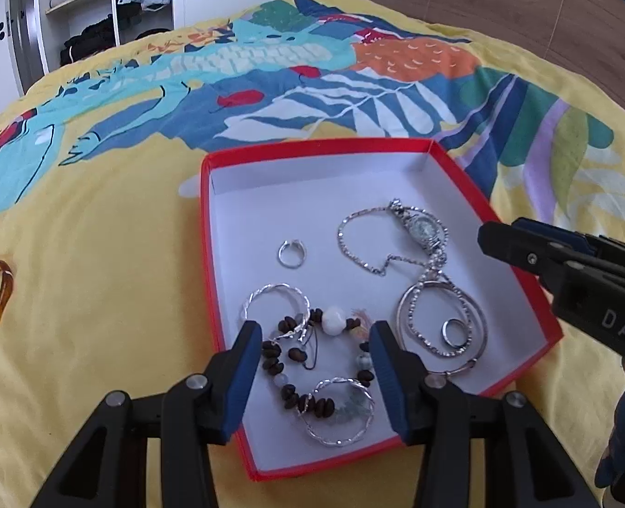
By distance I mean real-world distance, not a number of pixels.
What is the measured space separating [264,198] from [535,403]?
10.22 inches

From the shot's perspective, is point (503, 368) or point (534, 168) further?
point (534, 168)

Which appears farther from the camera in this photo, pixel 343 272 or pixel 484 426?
pixel 343 272

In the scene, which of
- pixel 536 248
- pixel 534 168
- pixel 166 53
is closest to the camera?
pixel 536 248

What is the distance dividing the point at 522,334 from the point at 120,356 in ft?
0.89

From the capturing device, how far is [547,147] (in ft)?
0.86

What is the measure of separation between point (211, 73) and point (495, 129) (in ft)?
1.48

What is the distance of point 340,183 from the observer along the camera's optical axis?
239 millimetres

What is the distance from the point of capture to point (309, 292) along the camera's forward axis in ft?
0.59

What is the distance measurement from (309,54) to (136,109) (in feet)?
1.18

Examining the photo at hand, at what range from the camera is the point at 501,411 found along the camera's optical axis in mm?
60

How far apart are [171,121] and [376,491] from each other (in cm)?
38.4

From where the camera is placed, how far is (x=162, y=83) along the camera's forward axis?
35.9cm

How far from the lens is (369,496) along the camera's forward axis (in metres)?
0.10

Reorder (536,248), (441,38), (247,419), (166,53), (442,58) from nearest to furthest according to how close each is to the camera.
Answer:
(536,248)
(247,419)
(442,58)
(441,38)
(166,53)

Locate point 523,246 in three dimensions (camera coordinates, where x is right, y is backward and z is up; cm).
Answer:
(9.7, -10.5, 0.3)

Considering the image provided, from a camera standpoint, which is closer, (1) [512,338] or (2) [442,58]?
(1) [512,338]

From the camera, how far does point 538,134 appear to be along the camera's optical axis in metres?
0.27

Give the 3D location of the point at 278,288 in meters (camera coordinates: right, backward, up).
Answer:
(-0.022, -0.179, -0.022)

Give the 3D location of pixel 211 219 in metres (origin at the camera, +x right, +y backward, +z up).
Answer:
(-0.068, -0.183, 0.023)

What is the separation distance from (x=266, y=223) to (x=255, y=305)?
0.216 feet

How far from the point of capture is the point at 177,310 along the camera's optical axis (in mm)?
158

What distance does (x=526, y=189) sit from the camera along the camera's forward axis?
0.819 feet
